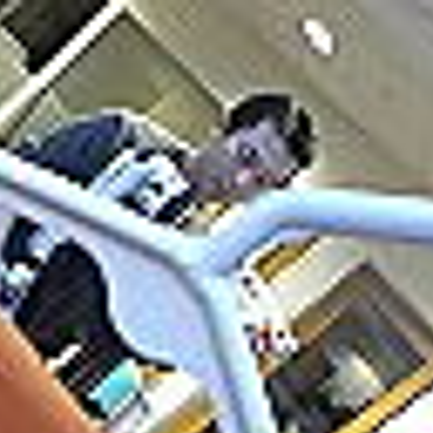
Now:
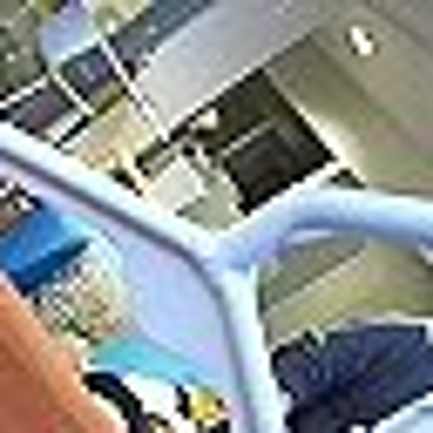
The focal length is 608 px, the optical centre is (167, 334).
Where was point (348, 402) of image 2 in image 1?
hidden
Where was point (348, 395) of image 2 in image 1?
hidden
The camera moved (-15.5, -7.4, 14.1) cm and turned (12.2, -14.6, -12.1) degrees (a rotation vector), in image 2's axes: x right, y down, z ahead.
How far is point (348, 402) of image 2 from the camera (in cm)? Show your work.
In image 1: hidden, so can't triangulate
Depth ≈ 109.7 cm
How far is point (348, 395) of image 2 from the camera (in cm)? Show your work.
In image 1: hidden, so can't triangulate
Depth ≈ 110.1 cm
